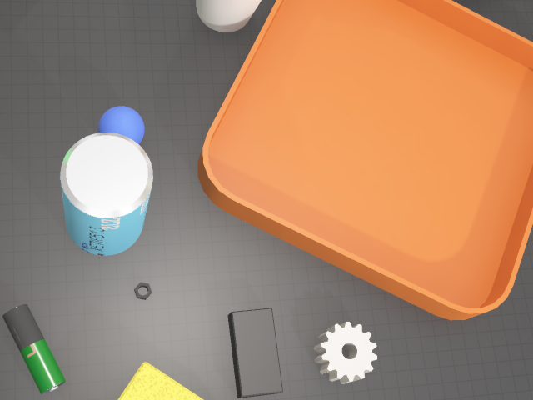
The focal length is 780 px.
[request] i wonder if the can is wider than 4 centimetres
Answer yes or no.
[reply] yes
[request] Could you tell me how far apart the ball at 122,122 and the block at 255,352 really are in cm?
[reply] 22
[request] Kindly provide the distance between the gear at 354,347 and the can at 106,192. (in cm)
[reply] 26
